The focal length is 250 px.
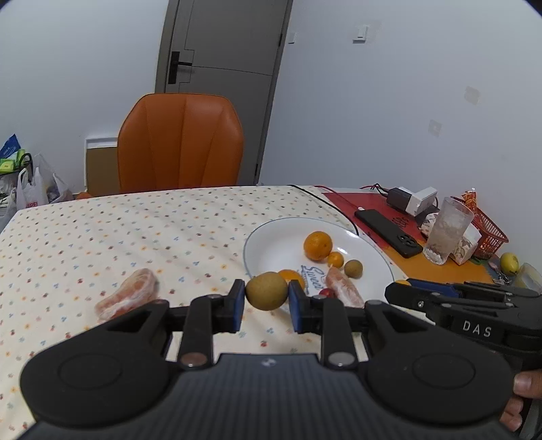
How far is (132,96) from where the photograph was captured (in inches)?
54.23

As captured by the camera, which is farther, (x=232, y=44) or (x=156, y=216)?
(x=232, y=44)

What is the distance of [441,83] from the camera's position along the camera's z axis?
638 millimetres

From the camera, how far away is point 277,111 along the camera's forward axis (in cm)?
174.9

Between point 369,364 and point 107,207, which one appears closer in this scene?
point 369,364

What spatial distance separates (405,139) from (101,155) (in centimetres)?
175.9

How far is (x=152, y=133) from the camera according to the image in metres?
0.833

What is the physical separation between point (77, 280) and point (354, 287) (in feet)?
1.206

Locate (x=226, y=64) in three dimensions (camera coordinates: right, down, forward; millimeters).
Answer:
(-292, -1151, 1512)

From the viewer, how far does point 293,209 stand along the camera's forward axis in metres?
0.510

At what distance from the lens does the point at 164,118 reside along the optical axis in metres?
0.839

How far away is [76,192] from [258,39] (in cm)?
178.7

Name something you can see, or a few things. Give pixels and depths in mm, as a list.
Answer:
- door [217,85]: 1579 mm

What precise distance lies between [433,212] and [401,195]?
20.9 centimetres

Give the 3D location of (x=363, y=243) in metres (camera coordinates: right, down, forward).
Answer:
(0.151, 0.028, 0.377)

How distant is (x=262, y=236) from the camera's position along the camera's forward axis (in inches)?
14.03

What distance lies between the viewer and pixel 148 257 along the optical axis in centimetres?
32.0

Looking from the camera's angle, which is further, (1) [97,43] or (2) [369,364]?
(1) [97,43]
